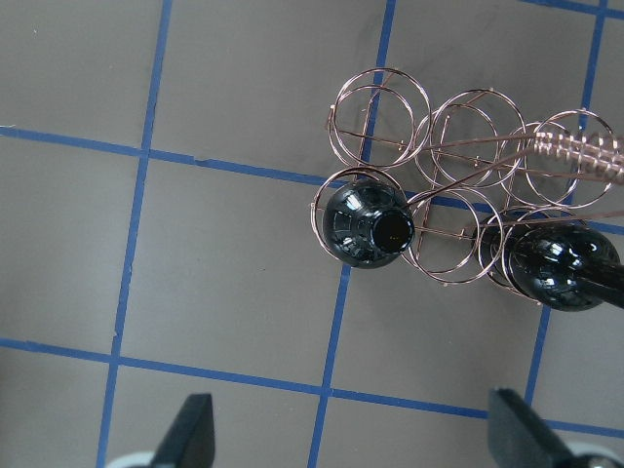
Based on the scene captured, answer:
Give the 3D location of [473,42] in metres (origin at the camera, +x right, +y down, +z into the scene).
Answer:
(0.174, -0.211, 0.502)

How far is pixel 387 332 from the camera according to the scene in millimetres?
522

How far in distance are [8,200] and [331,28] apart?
409 mm

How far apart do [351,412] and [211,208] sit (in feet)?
0.94

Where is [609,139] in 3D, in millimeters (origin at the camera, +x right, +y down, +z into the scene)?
(125, -39, 192)

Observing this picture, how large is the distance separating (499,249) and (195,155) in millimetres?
332

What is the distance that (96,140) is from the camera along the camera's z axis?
1.642 ft

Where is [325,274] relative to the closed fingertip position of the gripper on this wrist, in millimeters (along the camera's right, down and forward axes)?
(-2, -10, 357)

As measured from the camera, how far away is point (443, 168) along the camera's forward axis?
1.679 feet

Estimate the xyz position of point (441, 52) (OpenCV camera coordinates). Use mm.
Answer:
(138, -200, 502)

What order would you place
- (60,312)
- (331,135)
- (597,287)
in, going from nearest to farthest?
(597,287)
(331,135)
(60,312)

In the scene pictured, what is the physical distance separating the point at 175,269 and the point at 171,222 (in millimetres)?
53

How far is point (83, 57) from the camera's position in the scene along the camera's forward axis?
0.49 metres

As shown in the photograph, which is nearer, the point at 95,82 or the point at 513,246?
the point at 513,246

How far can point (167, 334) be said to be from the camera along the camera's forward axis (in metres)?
0.52

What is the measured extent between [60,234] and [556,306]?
19.91 inches

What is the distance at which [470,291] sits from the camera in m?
0.52

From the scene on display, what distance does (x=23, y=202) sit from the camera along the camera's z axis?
503 millimetres

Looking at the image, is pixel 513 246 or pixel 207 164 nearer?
pixel 513 246

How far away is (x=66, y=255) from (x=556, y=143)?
1.646 ft

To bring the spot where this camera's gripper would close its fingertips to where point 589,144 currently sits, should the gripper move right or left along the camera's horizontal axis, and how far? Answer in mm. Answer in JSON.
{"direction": "right", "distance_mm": 106}

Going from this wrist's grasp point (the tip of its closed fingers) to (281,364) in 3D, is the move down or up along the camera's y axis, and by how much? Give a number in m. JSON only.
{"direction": "down", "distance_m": 0.094}

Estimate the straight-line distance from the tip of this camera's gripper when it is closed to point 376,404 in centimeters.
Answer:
39.9

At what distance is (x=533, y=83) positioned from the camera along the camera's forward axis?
19.94 inches

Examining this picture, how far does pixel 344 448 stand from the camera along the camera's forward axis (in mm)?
530

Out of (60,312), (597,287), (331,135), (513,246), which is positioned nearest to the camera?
(597,287)
